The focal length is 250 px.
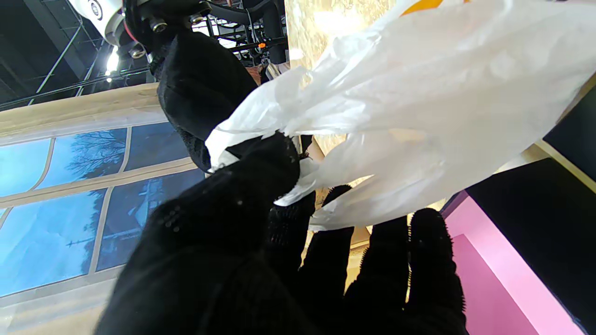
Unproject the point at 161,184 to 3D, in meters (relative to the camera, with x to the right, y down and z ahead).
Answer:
(-0.349, 0.034, 0.662)

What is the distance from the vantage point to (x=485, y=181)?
0.542ft

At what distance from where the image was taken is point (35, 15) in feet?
10.207

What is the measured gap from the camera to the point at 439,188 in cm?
11.3

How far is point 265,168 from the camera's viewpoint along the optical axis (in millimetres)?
81

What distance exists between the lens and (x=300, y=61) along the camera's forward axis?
0.704 metres

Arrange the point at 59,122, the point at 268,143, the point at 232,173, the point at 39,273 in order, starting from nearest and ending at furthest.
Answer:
the point at 232,173 → the point at 268,143 → the point at 39,273 → the point at 59,122

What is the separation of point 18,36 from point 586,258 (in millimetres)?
4920

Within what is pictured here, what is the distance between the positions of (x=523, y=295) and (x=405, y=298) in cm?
20.2

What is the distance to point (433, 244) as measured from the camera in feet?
0.386

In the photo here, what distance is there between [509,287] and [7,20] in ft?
16.074

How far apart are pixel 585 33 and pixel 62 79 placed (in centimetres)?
441.4

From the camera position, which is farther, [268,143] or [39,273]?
[39,273]

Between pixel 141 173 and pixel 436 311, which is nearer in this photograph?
pixel 436 311

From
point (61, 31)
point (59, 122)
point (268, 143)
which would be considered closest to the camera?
point (268, 143)

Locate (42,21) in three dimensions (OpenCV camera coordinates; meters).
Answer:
(-3.250, -1.932, 3.186)

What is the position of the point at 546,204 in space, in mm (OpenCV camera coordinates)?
(152, 20, 152)

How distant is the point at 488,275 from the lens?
0.247 metres

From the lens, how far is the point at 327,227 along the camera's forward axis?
0.413 feet

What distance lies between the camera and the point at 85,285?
471mm

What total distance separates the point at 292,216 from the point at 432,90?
7.8cm

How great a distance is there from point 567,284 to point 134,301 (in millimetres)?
184
